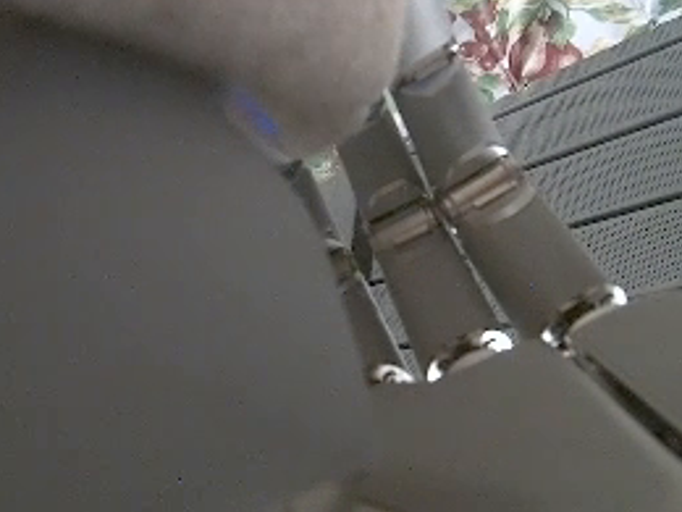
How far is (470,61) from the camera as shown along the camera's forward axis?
0.601 metres

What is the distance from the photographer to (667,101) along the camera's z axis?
3.814ft

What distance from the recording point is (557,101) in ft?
4.477

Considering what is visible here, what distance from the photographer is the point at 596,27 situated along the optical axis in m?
0.546
